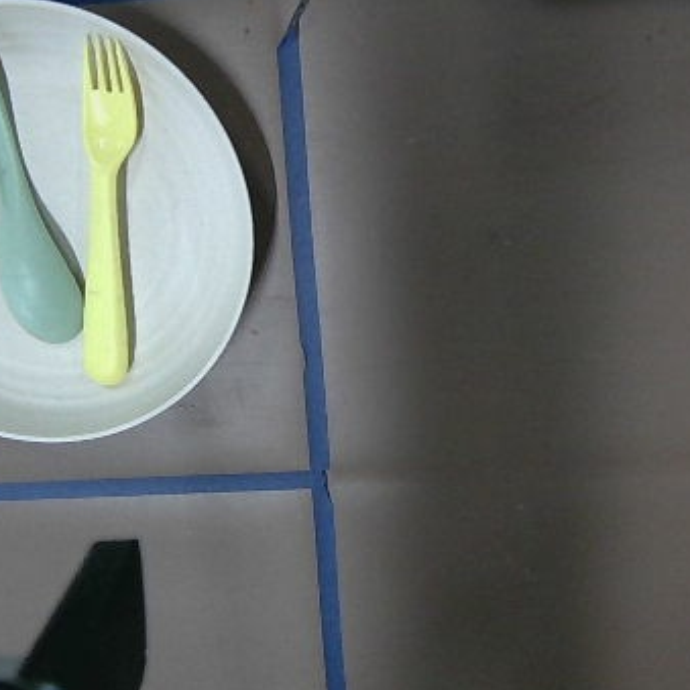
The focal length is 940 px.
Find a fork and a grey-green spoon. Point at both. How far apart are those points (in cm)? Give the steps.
Fork: pixel (112, 121), depth ≈ 41.5 cm
Grey-green spoon: pixel (39, 288), depth ≈ 43.7 cm
Gap in the image plane ≈ 8.4 cm
Depth gap = 43.7 - 41.5 = 2.2 cm
Distance = √(gap in the image plane² + depth gap²) = √(8.4² + 2.2²) = 8.7 cm
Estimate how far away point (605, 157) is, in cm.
41.8
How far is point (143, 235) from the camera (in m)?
0.439
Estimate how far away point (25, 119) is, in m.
0.428
